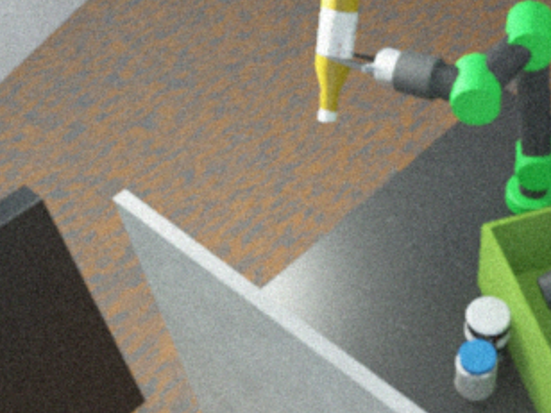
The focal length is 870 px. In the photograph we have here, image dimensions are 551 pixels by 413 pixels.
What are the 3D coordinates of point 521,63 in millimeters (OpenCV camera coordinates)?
(394, -233, 1360)

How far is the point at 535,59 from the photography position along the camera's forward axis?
137.0 cm

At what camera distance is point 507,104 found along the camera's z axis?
1.871m

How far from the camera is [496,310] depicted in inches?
55.07

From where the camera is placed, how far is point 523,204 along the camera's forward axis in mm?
1634

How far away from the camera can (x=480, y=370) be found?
4.421ft

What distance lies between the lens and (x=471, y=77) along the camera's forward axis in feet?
4.390

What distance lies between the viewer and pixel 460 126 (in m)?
1.844

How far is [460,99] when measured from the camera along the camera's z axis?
1342mm

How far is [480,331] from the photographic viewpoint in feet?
4.529
